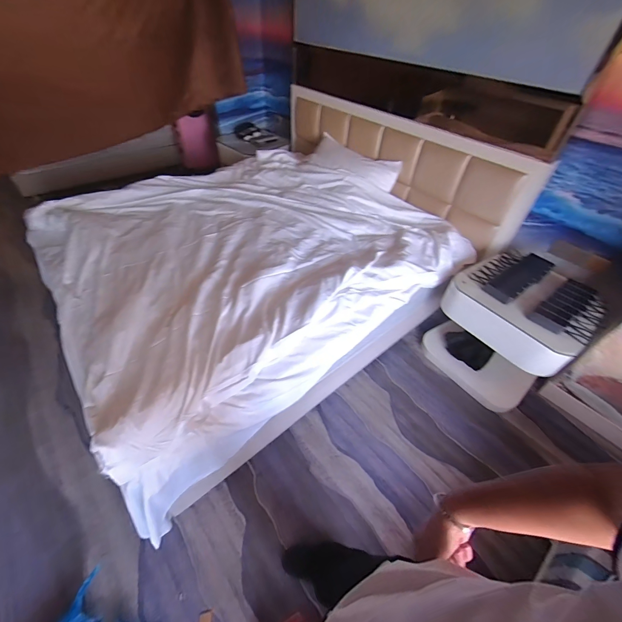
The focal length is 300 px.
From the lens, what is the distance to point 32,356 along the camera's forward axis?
5.309 feet

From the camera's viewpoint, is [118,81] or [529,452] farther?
[118,81]

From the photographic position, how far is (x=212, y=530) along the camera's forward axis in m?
1.151

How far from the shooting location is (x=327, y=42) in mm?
1776

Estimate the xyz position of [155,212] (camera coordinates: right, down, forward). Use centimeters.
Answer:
(-89.9, -57.3, 173.0)

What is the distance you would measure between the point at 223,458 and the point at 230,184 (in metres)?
1.624

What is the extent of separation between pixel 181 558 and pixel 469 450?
1260 millimetres

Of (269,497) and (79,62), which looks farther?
(79,62)

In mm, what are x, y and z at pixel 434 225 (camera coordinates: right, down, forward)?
(649, -451, 1572)

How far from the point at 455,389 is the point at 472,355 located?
205 mm

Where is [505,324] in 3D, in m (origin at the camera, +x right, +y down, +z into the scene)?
(0.791, 0.056, 1.213)

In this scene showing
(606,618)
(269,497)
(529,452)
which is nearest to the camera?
(606,618)

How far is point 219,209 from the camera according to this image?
5.831 feet

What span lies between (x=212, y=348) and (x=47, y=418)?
39.91 inches

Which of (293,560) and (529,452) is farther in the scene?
(529,452)

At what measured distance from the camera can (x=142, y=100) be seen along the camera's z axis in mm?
2105

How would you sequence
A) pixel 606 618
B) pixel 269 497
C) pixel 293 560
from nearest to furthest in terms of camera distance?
pixel 606 618 → pixel 293 560 → pixel 269 497

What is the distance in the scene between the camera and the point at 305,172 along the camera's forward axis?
191.4 centimetres

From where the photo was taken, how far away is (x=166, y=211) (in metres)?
1.748

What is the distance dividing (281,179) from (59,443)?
6.011ft

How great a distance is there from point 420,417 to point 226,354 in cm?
100.1

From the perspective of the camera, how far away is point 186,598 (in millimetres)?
1013

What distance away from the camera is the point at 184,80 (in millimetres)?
2067
